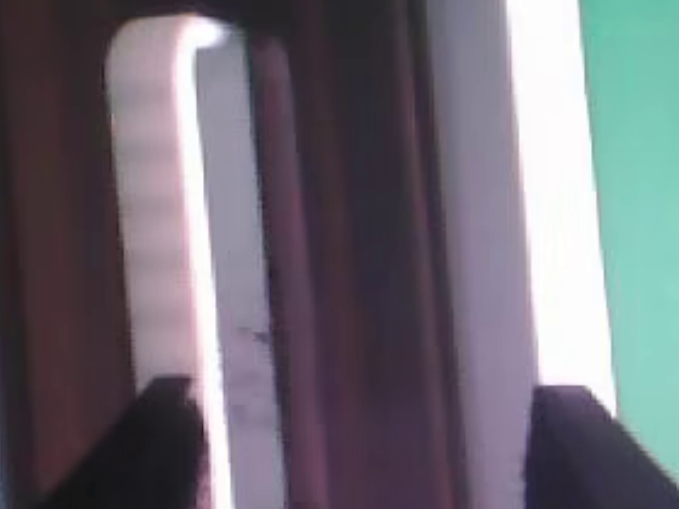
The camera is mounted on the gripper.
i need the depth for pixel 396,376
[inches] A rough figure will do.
8 inches
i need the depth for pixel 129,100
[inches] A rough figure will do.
7 inches
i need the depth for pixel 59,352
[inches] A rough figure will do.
9 inches
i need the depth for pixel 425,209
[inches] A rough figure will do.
8 inches
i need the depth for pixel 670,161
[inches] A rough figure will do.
17 inches
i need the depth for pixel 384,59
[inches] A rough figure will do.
8 inches
